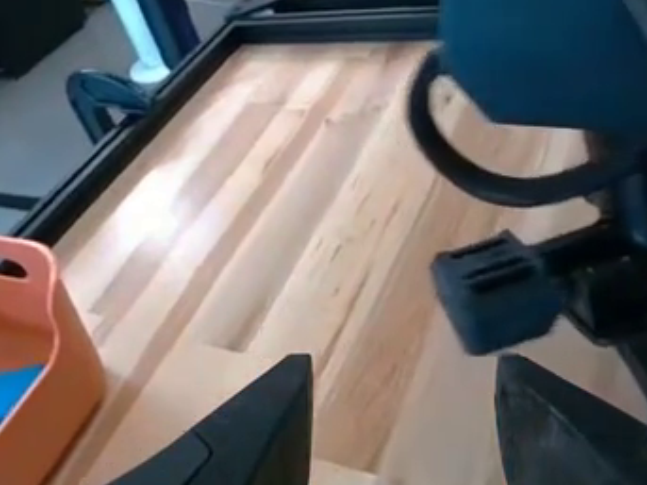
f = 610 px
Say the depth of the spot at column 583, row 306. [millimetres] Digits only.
194
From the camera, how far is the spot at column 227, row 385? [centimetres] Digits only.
30.3
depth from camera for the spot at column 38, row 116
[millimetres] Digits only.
2788
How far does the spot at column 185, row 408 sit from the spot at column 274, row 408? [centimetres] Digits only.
23.5
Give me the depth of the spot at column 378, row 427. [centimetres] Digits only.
26.5
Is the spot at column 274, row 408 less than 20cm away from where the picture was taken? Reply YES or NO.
YES
